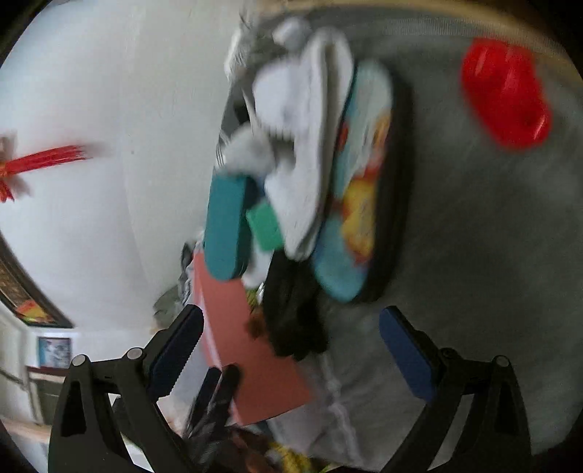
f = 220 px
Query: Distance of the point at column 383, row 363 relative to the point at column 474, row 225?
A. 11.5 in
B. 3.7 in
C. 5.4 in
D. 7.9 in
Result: C
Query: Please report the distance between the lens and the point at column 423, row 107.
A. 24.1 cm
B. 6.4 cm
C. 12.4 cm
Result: C
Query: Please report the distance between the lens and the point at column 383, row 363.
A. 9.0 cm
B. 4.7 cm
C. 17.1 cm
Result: C
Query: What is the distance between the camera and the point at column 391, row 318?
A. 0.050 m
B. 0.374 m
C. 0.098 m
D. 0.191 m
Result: C
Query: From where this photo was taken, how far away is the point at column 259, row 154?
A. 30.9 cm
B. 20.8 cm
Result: B
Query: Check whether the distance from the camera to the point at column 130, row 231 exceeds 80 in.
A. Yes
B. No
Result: B
